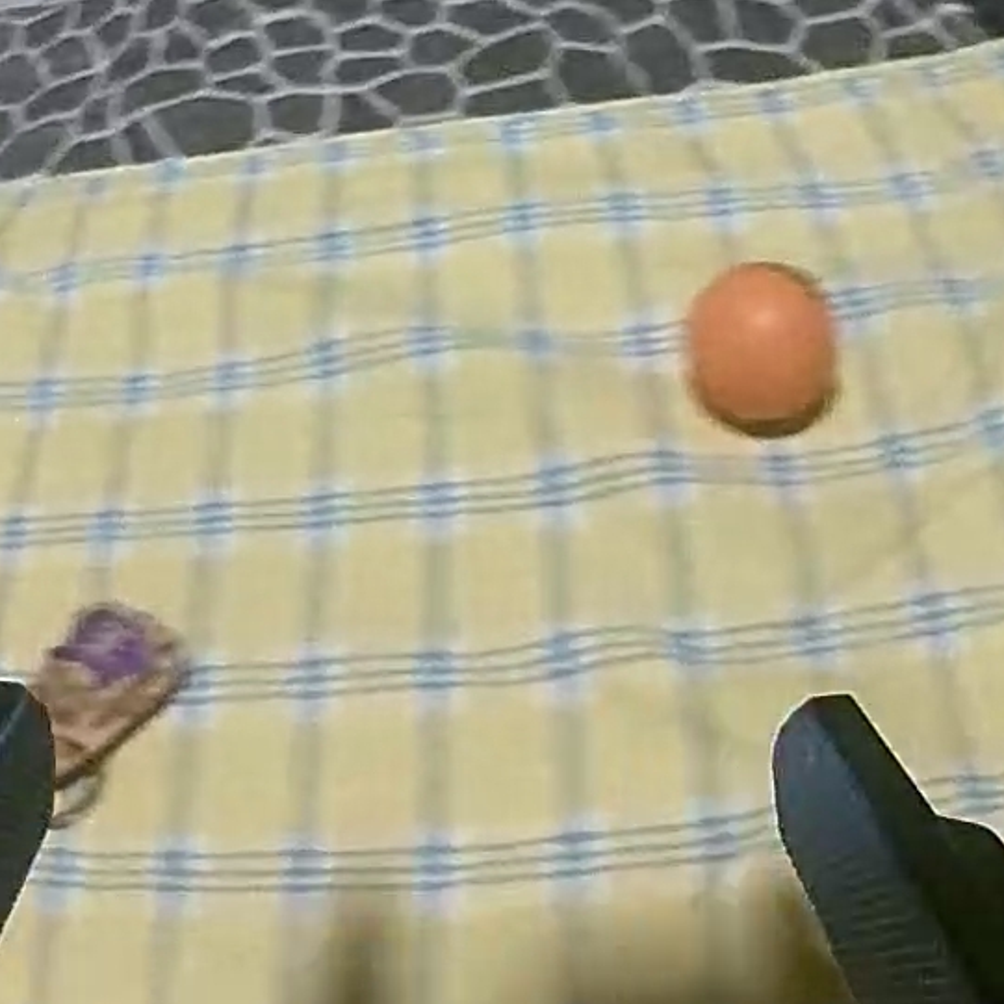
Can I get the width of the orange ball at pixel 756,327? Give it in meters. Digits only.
0.037
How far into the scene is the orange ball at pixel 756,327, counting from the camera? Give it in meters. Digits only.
0.259
